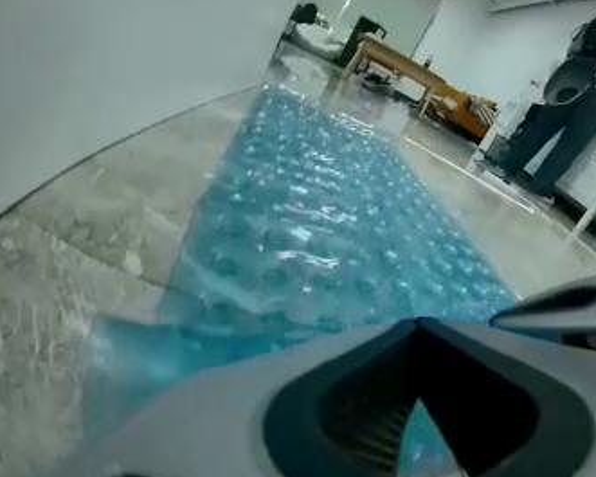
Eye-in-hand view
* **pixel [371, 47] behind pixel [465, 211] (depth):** 56.9 in.
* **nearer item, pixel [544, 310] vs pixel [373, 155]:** Pixel [544, 310].
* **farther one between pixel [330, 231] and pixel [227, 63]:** Pixel [227, 63].
